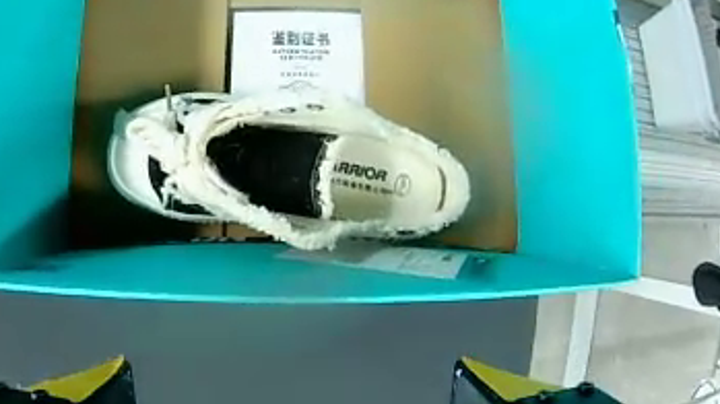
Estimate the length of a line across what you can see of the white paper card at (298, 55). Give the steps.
Physical size ≈ 10.9 cm
Edge pixels: (232, 55), (362, 55)
Size in the image = 362 - 232 = 130 px
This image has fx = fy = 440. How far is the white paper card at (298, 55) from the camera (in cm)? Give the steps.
Depth = focal length * physical size / size in the image = 440 * 10.9 / 130 = 36.9 cm
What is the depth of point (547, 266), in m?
0.26
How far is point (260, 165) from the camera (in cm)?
28.2
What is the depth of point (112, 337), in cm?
34.8
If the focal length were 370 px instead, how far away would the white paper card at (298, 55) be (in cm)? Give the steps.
Depth = focal length * physical size / size in the image = 370 * 10.9 / 130 = 31.0 cm
